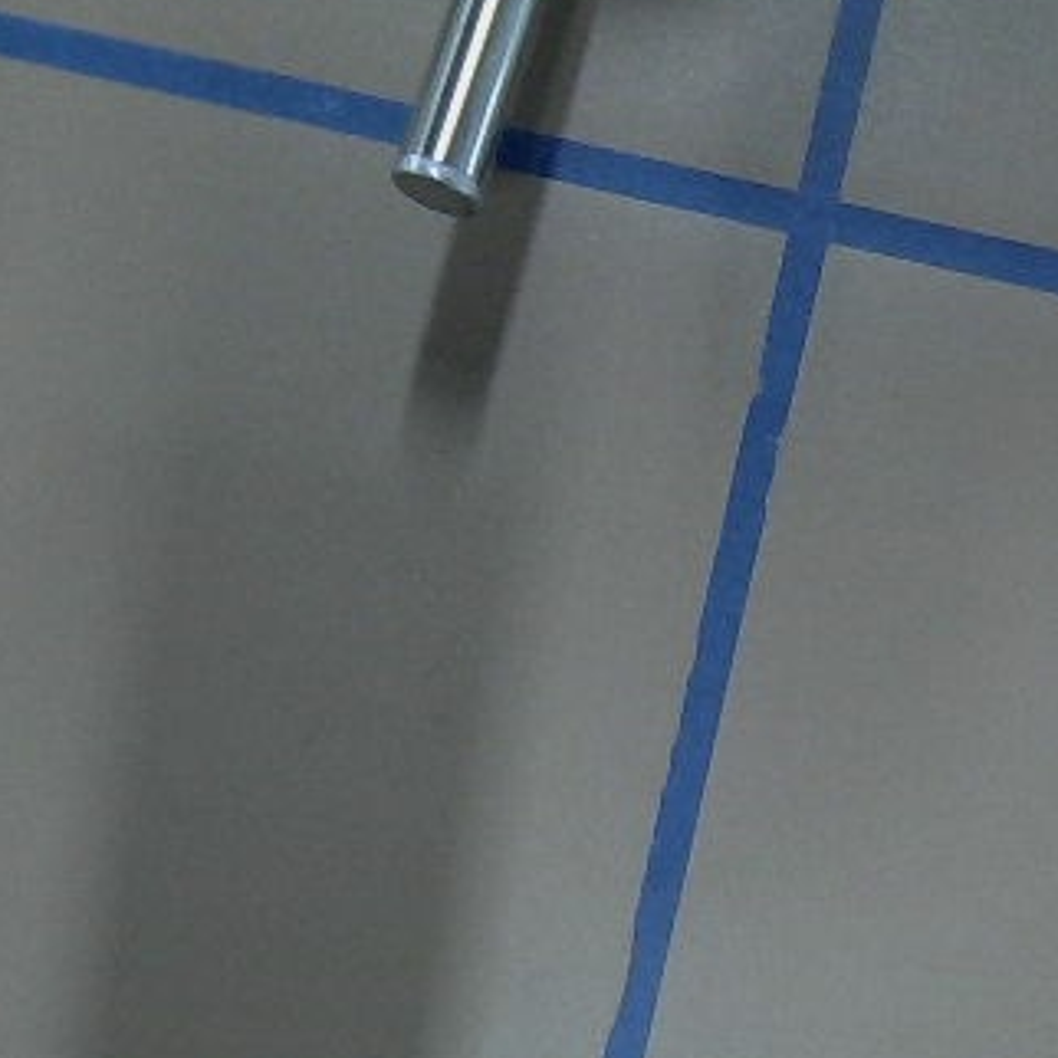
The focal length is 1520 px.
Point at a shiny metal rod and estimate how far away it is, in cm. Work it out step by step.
Position in the image: (445, 156)
Endpoints: (435, 61), (513, 86)
Size in pixels = sqrt((513 - 435)**2 + (86 - 61)**2) = 82 px
Actual size ~ 1.7 cm
Depth = focal length * actual size / size in pixels = 1520 * 1.7 / 82 = 31.5 cm
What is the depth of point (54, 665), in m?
0.37
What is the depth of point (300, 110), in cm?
36.5
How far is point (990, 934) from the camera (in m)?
0.38
